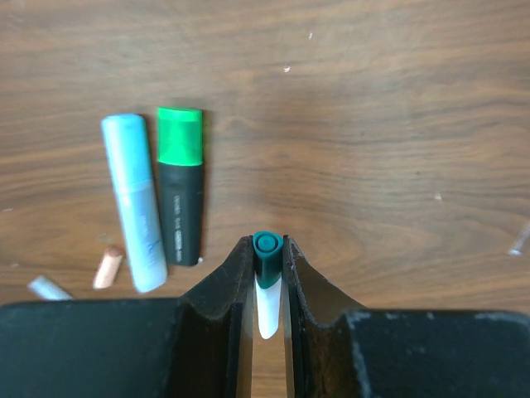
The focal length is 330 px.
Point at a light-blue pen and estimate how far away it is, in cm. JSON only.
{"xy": [124, 130], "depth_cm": 18.8}
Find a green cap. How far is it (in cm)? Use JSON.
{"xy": [179, 124], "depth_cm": 18.5}
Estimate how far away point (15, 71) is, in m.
0.201
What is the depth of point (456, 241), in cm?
20.9
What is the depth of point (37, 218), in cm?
23.6
